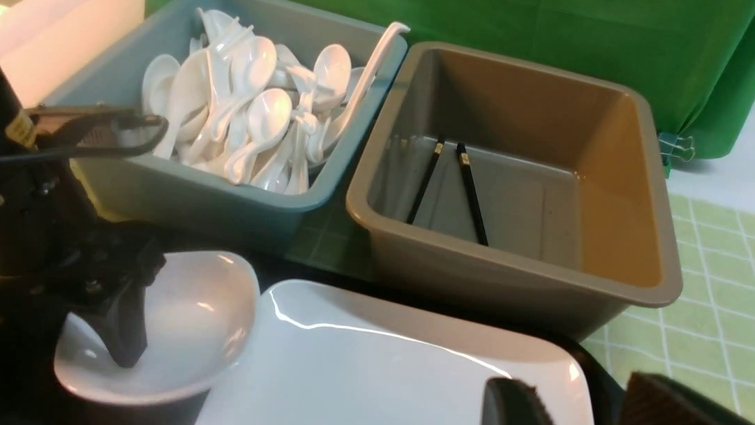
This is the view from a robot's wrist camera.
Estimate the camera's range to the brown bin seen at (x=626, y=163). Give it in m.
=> 0.558 meters
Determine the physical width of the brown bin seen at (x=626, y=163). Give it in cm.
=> 23.2 centimeters
